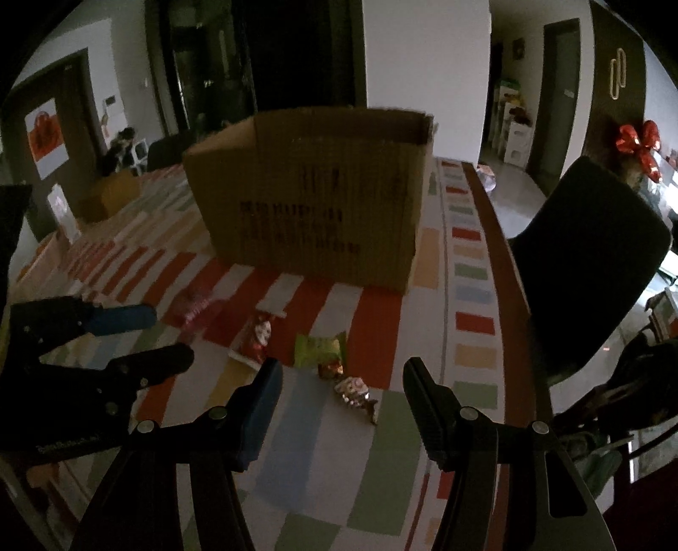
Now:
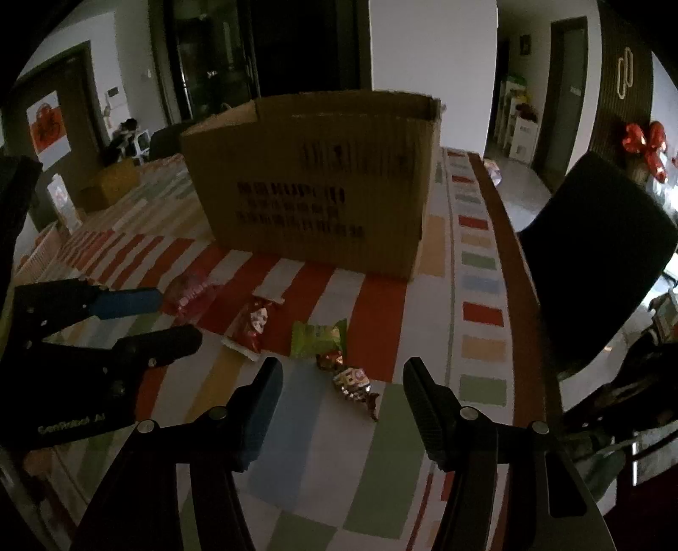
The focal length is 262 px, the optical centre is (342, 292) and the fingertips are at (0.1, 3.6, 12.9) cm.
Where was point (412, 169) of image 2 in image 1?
[405, 191]
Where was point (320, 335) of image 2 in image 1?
[322, 347]
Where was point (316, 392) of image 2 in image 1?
[318, 400]
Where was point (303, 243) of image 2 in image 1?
[303, 259]
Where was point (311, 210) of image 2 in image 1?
[310, 228]
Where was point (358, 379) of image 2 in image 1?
[357, 387]
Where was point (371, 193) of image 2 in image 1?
[367, 213]
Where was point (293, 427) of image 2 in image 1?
[297, 433]
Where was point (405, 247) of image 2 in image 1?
[400, 263]
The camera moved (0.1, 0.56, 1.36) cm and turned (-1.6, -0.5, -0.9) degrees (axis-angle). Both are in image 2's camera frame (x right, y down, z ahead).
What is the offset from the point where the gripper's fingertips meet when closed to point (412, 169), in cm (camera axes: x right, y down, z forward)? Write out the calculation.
In image 1: (405, 191)
Lens distortion: too large to triangulate
Depth by eye ~ 15.4 cm
Right of the camera ~ 4.6 cm
Down from the camera ~ -8.0 cm
Offset = (right, down, depth) - fingertips = (4.6, -8.0, 15.4) - (0.1, 3.6, 12.9) = (4.5, -11.6, 2.5) cm
Would closing now pinch that exact spot? no
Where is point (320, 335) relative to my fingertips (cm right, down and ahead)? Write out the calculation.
In image 1: (322, 347)
Lens distortion: small
With the camera's turn undone = (322, 347) rotated by (1.6, 0.5, 0.9) degrees = (324, 339)
Parallax in x = 324 - 320 = 4 px, too small to triangulate
Depth by eye ~ 19.5 cm
Right of the camera = (x - centre x) * depth / focal length = (320 - 342) * 19.5 / 262 = -1.6 cm
Down from the camera = (y - centre y) * depth / focal length = (335 - 292) * 19.5 / 262 = 3.2 cm
Offset = (right, down, depth) - fingertips = (-1.6, 3.2, 19.5) - (0.1, 3.6, 12.9) = (-1.7, -0.4, 6.6) cm
Would closing now pinch that exact spot? no
